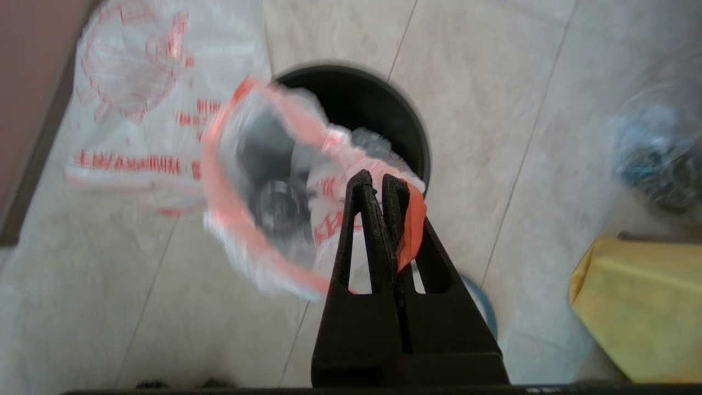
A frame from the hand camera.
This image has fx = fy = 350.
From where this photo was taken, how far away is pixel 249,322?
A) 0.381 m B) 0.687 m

B)

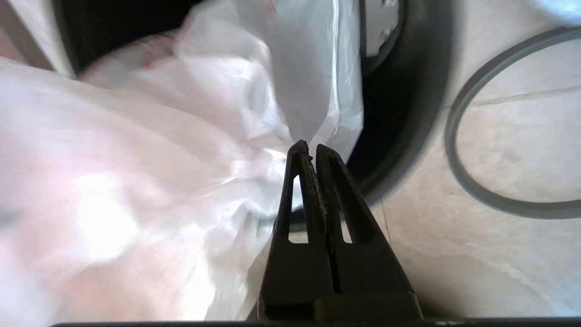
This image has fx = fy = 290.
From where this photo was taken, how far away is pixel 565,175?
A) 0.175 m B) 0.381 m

B)

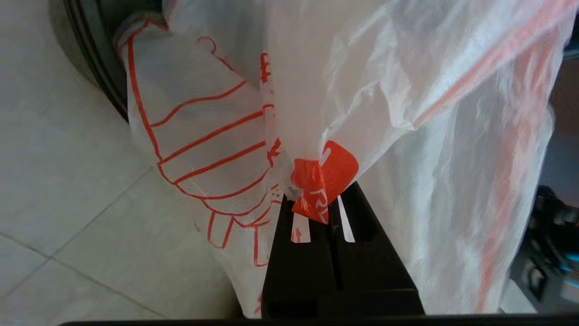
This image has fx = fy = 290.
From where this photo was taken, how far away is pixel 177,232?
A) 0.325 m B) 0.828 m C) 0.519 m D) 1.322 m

C)

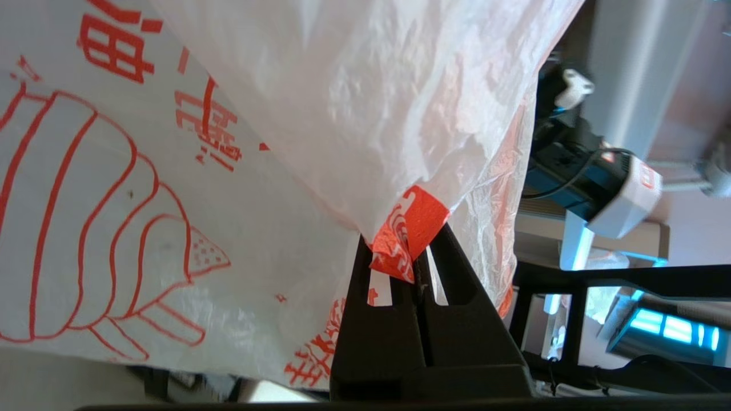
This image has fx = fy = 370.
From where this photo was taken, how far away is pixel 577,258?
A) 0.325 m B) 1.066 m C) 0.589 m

B)

